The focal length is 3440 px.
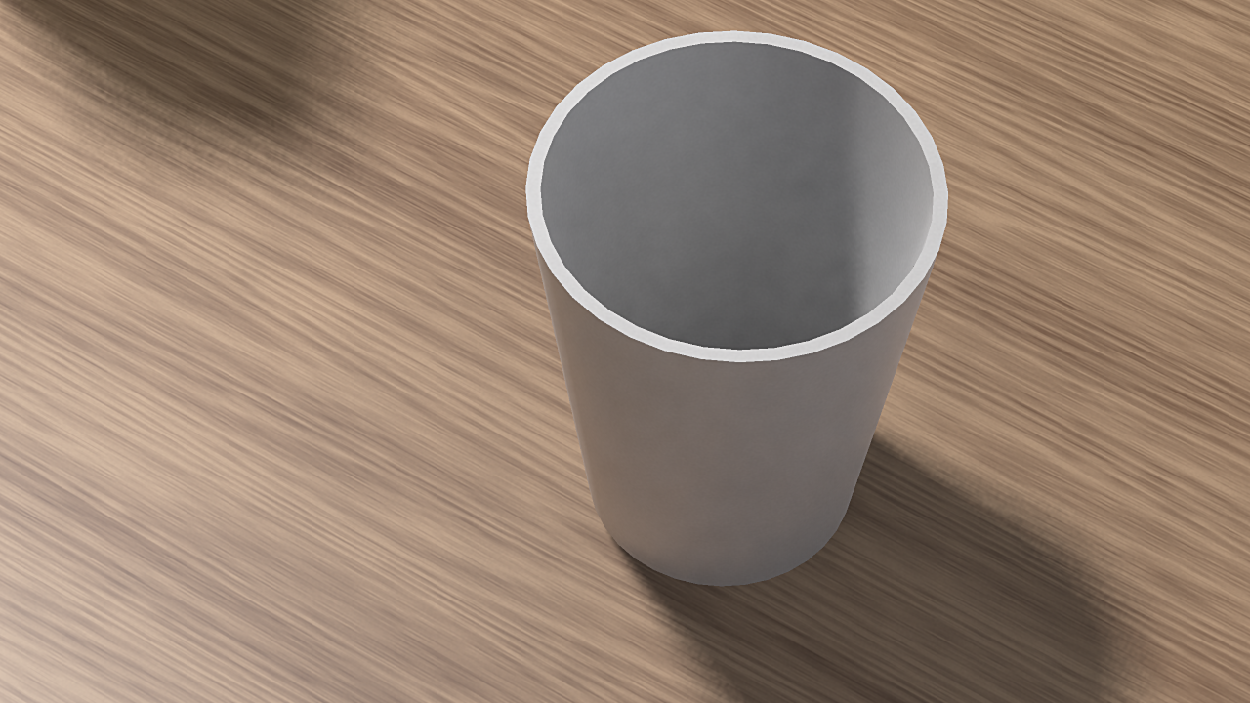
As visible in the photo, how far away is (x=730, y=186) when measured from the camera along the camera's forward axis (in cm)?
75.2

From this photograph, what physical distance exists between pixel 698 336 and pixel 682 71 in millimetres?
83

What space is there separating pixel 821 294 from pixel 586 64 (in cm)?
11.9

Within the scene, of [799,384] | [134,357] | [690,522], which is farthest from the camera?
[134,357]

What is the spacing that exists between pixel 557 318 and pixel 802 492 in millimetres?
69

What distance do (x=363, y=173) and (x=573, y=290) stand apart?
16.1 cm

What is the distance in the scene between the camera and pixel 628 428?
0.71 m

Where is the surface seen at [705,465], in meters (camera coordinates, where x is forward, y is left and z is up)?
(0.713, -0.017, -0.024)

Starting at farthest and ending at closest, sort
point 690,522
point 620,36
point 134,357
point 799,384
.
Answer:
1. point 620,36
2. point 134,357
3. point 690,522
4. point 799,384

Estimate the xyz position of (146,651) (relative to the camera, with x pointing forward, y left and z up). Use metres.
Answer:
(0.753, 0.105, -0.066)

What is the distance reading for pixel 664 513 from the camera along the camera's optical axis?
0.74 meters

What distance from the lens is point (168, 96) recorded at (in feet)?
2.77

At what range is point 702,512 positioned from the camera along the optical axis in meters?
0.73

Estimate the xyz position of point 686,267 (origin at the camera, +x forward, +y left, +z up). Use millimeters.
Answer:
(769, -14, 19)

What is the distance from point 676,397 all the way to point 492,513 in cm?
9.8

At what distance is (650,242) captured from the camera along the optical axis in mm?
759

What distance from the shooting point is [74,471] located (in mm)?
781

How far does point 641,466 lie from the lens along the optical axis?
724mm

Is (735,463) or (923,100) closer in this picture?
(735,463)

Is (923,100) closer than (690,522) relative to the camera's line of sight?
No

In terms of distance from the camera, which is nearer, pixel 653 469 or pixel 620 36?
pixel 653 469

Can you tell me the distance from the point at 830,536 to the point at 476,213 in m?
0.12

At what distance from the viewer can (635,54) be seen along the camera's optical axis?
719mm
